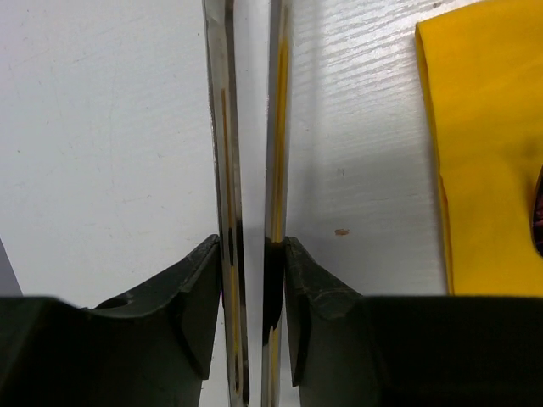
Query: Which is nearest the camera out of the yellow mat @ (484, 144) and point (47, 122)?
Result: The yellow mat @ (484, 144)
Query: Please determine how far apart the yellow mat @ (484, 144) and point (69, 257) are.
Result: 24.8 centimeters
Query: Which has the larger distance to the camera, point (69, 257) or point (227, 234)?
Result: Point (69, 257)
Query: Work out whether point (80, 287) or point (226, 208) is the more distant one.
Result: Point (80, 287)
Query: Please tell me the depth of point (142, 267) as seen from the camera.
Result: 20.9 centimeters
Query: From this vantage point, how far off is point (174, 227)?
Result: 19.3 centimeters
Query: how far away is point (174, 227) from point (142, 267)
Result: 3.9 centimeters
